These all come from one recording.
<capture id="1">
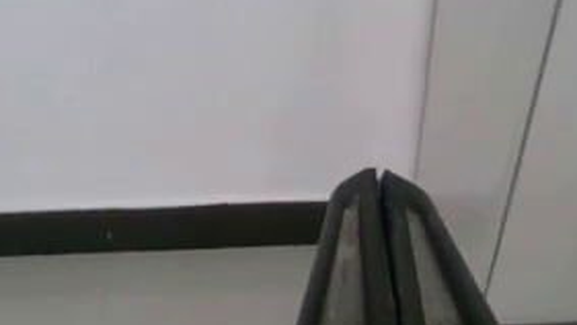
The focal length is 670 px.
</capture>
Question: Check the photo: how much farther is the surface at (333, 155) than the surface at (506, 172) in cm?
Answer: roughly 33.9 cm

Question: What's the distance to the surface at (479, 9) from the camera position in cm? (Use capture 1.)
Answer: roughly 63.4 cm

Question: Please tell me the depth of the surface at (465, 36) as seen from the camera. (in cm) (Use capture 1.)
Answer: roughly 67.9 cm

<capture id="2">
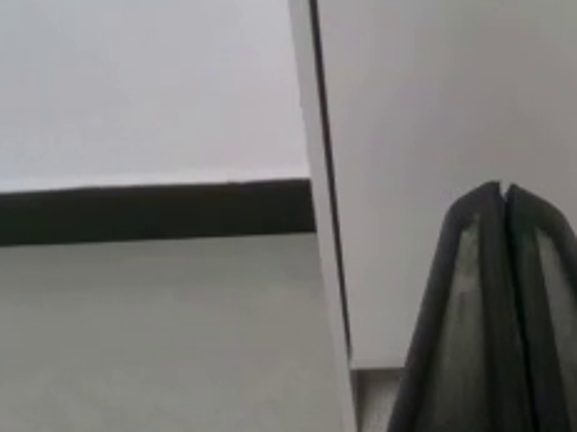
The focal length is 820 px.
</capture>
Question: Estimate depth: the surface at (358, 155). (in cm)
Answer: roughly 48.5 cm

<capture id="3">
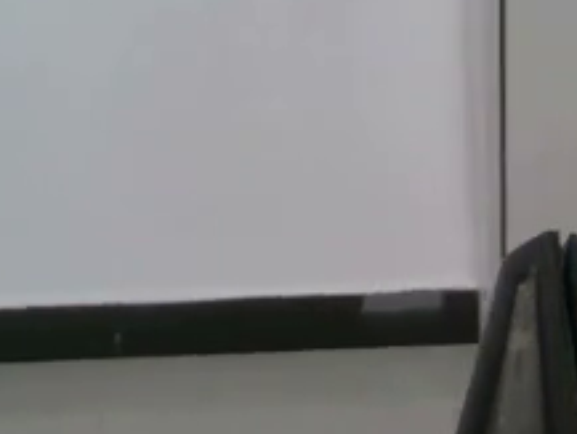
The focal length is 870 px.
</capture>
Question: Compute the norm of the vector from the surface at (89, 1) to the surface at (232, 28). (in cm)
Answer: roughly 13.5 cm

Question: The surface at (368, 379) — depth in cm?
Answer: roughly 100.9 cm

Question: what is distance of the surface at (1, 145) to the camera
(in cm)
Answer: roughly 99.5 cm

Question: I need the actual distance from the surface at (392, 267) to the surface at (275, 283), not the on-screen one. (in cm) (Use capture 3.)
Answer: roughly 13.9 cm

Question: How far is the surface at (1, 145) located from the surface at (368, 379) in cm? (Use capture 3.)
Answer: roughly 46.4 cm

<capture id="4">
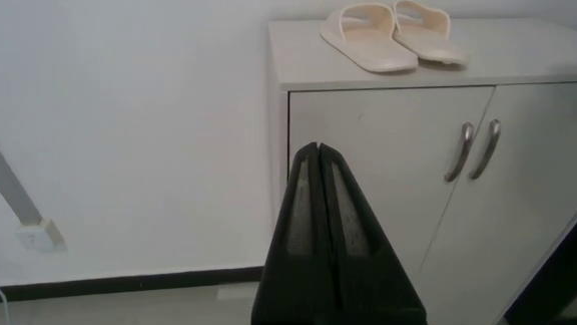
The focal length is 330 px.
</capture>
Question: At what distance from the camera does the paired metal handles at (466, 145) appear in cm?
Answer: roughly 46.9 cm

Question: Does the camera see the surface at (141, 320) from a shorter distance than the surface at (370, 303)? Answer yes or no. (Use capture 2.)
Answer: no

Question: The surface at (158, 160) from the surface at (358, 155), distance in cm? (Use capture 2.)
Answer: roughly 43.4 cm

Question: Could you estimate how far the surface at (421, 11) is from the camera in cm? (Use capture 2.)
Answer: roughly 41.6 cm

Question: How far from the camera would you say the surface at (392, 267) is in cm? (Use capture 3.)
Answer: roughly 101.5 cm

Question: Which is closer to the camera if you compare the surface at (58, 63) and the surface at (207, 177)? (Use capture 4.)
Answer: the surface at (58, 63)

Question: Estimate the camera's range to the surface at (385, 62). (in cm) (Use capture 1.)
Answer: roughly 84.7 cm

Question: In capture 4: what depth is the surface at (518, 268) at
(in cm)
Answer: roughly 71.8 cm

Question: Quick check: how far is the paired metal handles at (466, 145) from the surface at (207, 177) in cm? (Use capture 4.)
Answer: roughly 61.0 cm

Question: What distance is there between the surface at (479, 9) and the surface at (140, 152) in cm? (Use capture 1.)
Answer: roughly 47.5 cm

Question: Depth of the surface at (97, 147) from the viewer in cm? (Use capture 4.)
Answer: roughly 76.1 cm

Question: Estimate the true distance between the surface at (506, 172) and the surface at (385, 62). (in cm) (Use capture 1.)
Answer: roughly 30.7 cm

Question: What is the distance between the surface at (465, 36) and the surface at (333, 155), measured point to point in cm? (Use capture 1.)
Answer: roughly 29.1 cm

